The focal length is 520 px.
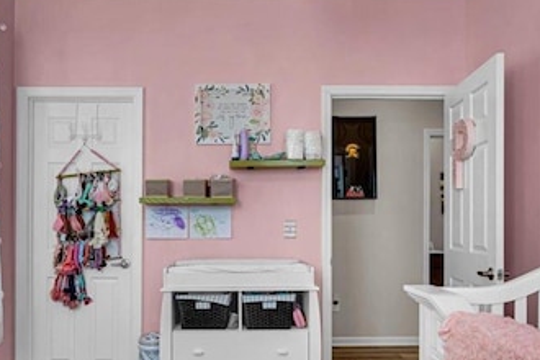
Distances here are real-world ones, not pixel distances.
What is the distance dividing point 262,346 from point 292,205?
934 millimetres

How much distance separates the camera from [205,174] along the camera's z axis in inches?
126

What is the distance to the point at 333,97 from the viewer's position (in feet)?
11.0

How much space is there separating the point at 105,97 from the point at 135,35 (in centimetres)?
42

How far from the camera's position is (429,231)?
472 cm

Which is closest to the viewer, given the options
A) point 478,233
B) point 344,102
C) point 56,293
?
point 478,233

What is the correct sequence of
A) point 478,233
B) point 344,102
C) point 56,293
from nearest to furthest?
1. point 478,233
2. point 56,293
3. point 344,102

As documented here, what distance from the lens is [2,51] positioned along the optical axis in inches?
119

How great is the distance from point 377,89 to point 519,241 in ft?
4.11

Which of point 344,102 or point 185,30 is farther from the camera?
point 344,102

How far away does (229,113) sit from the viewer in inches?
127

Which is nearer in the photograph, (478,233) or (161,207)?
(478,233)

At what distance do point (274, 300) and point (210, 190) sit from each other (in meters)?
0.83

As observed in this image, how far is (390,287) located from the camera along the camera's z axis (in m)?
4.65

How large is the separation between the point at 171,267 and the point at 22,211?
1050mm

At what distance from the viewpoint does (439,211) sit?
4.78 metres

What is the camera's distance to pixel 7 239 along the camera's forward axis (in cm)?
298

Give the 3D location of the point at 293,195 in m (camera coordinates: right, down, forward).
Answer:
(0.14, 0.10, 3.23)

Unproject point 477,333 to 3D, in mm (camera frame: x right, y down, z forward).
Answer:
(540, 404, 1357)

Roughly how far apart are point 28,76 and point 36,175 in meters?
0.62

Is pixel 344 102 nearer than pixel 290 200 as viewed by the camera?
No

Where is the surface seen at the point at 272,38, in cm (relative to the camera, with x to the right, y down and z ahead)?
(1, -87, 329)

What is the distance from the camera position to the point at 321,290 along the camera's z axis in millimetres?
3187
